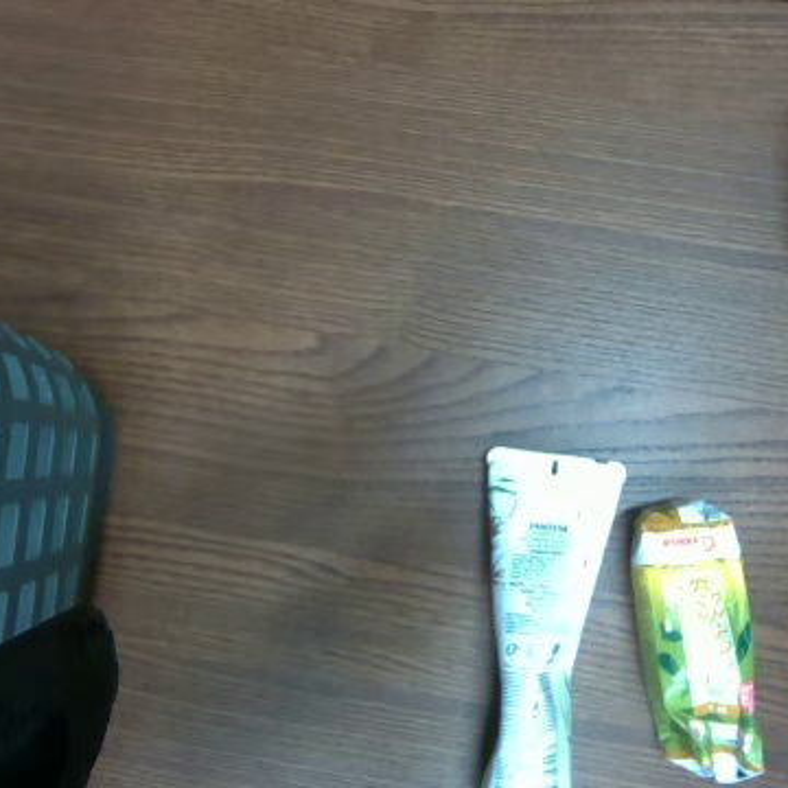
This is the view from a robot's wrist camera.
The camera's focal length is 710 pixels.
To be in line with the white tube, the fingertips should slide 1.6 inches to the right.
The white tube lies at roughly 15.5 inches from the camera.
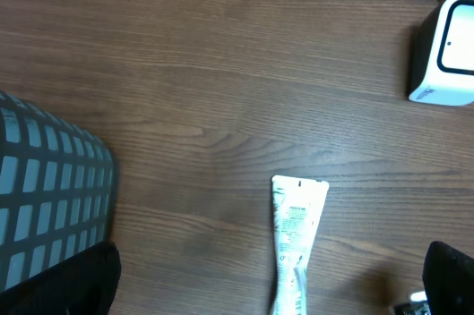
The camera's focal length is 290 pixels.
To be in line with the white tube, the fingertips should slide 1.6 inches to the right.
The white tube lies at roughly 15.5 inches from the camera.
